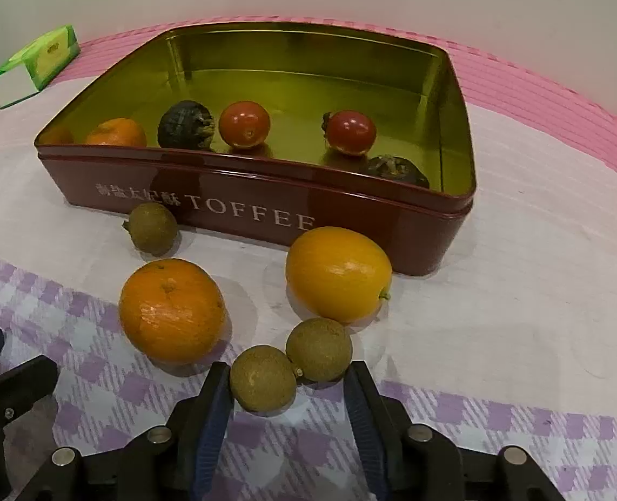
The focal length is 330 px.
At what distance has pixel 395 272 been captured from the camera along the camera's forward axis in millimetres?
149

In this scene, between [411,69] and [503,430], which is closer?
[503,430]

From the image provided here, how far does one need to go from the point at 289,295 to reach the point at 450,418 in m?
0.086

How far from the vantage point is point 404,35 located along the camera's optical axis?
0.333 meters

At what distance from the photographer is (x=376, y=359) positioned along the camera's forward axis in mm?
127

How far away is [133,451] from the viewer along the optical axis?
0.201 feet

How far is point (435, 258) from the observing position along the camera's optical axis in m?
0.139

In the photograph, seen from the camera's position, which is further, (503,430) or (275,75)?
(275,75)

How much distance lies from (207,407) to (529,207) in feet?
0.688

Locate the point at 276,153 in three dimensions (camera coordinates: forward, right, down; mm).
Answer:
(195, -18, -59)

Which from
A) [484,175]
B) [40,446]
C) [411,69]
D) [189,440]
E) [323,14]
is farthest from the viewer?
[323,14]

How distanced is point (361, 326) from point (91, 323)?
4.93 inches

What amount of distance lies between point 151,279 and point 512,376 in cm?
15.5

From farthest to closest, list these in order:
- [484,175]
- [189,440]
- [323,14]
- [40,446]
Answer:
[323,14]
[484,175]
[40,446]
[189,440]

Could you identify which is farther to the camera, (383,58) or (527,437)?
(383,58)

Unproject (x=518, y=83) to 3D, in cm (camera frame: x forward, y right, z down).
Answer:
(28.7, 23.8, -19.5)

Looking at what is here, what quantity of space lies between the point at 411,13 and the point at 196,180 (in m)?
0.370

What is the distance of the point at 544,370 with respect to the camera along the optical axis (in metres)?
0.121

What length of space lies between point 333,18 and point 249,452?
0.449 metres

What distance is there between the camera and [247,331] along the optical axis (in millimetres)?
133

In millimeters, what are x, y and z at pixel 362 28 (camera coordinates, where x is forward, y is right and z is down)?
(337, 69, -273)

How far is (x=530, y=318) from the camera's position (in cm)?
13.7

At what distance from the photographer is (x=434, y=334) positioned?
133 mm
